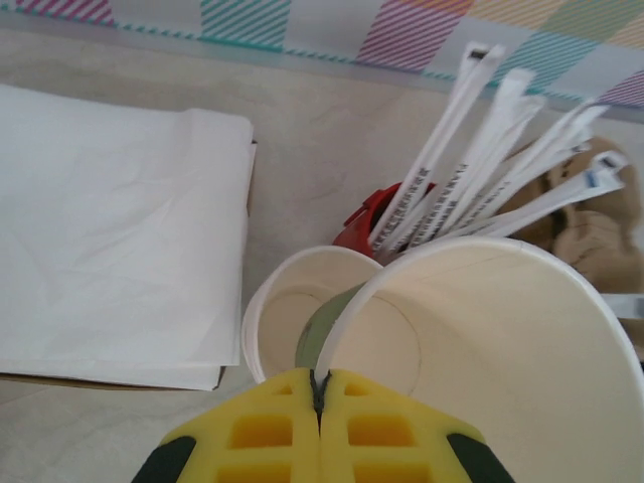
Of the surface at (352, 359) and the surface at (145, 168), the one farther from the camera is the surface at (145, 168).
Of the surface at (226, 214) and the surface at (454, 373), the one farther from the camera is the surface at (226, 214).
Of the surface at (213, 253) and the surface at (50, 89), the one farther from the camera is the surface at (50, 89).
